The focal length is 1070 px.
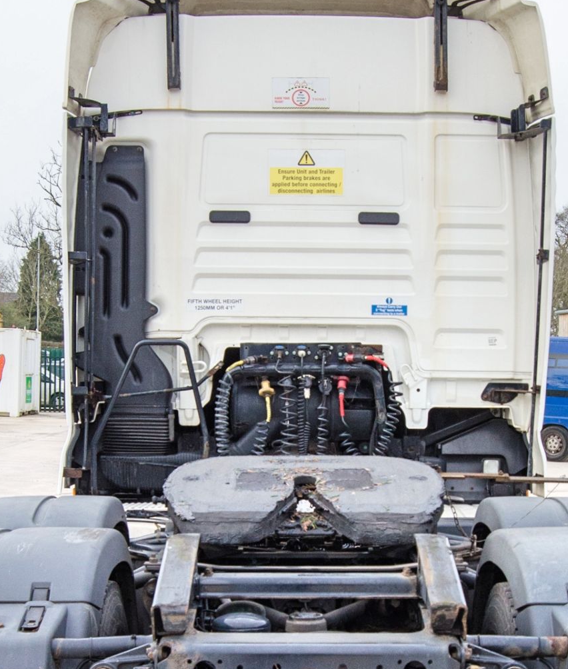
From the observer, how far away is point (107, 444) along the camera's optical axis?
5139mm

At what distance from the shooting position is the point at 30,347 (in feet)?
105

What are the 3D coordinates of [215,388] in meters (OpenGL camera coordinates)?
(-0.33, -0.26, -5.04)

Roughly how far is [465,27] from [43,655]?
3.63m

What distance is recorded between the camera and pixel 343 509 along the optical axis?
10.8 feet

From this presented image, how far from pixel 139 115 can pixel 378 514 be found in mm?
2541

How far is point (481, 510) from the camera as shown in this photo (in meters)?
3.86

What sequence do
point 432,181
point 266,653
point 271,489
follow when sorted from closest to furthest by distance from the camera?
point 266,653 < point 271,489 < point 432,181

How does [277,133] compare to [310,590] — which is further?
[277,133]

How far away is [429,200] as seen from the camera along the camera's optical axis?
5.01 m

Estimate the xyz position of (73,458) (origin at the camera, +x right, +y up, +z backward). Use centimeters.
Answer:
(-98, -58, -498)

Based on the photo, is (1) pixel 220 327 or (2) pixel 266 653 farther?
(1) pixel 220 327

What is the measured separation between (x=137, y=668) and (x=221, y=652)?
23 centimetres

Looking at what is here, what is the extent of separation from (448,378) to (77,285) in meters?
1.78

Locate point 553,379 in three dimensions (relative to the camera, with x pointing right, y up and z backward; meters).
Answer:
(5.11, -0.86, -20.12)

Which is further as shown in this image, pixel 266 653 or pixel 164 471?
pixel 164 471

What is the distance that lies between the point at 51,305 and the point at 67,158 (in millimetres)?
47055

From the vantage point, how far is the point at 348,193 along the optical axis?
5.04m

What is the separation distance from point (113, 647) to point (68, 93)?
9.34 ft

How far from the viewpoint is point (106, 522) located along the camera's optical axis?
3842 mm

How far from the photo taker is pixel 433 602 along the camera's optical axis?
2.67 meters

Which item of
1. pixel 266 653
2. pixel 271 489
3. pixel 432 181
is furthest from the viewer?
pixel 432 181

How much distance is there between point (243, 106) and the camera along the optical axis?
5043 millimetres
